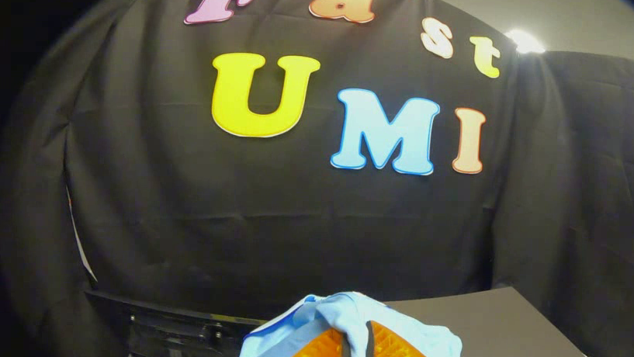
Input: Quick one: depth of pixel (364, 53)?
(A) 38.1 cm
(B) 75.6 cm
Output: B
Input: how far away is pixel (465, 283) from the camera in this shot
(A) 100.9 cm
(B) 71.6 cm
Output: A
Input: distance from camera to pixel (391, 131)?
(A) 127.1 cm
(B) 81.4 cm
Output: B
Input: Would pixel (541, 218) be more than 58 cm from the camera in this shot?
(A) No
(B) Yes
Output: B
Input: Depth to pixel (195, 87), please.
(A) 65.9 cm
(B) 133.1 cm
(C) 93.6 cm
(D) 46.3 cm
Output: A
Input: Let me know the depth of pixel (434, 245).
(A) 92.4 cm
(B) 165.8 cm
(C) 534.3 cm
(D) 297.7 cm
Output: A
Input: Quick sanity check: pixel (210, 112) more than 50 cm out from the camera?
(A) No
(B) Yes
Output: B
